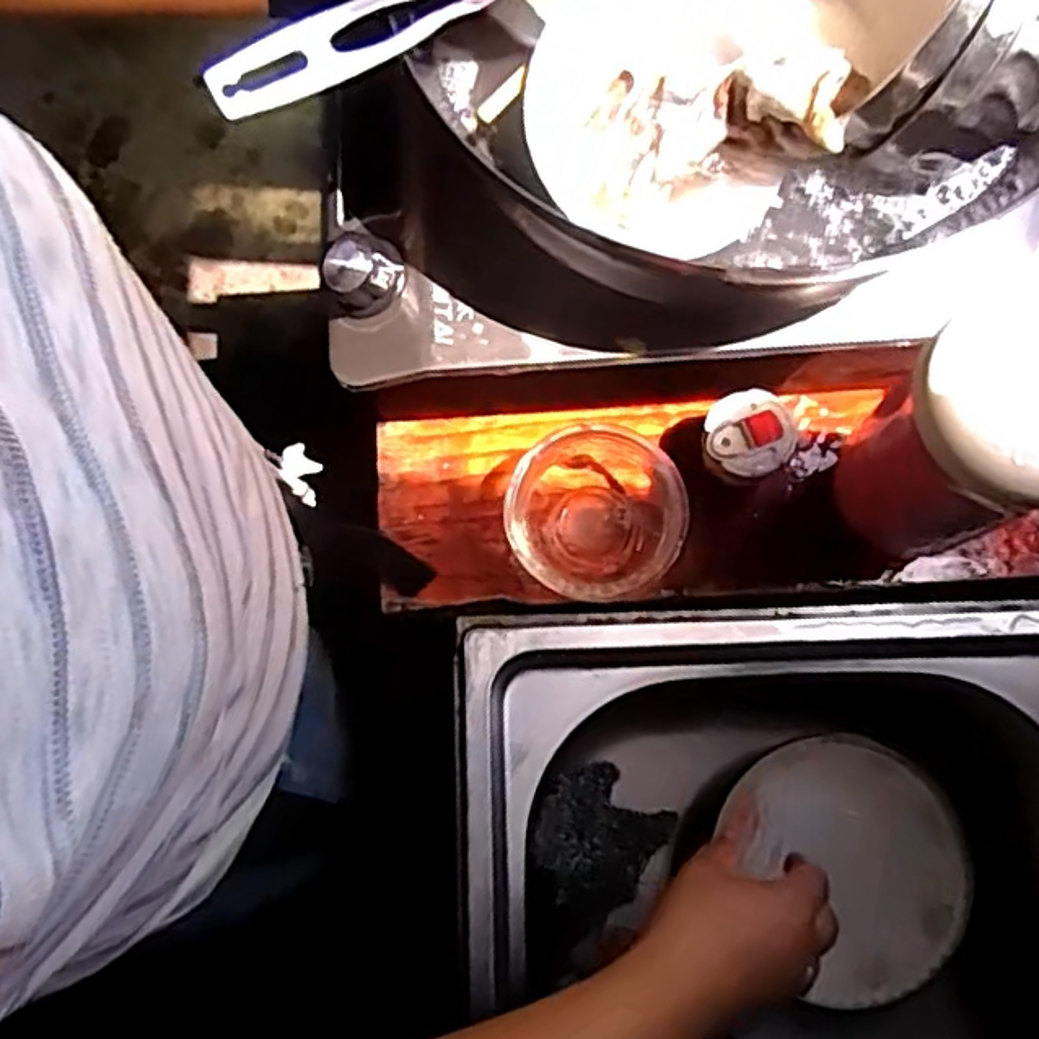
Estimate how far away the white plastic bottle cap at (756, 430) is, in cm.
48.4
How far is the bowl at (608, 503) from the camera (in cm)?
49.6
